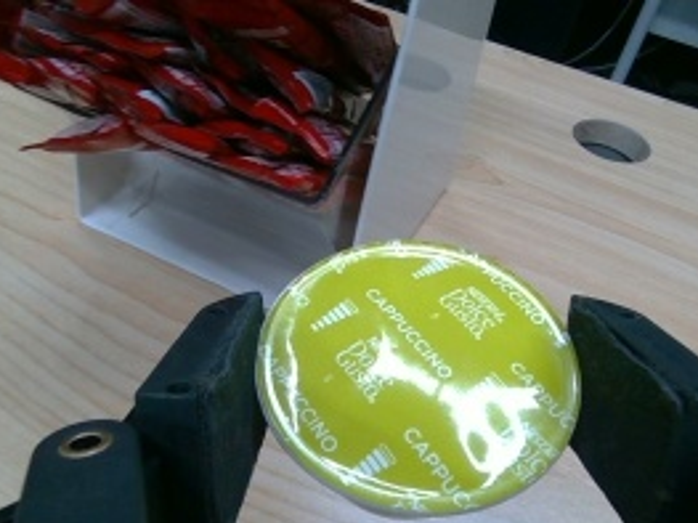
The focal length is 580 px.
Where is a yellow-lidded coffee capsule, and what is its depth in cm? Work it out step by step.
Position in the image: (418, 375)
Edge pixels: (258, 378), (577, 378)
Size in pixels = 577 - 258 = 319 px
Real size: about 4.8 cm
Distance = focal length * real size / size in pixels = 580 * 4.8 / 319 = 8.7 cm
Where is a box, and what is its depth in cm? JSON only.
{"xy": [245, 234], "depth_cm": 26.9}
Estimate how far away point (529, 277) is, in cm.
27.5
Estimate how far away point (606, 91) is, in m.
0.411
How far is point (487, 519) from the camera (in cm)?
19.3
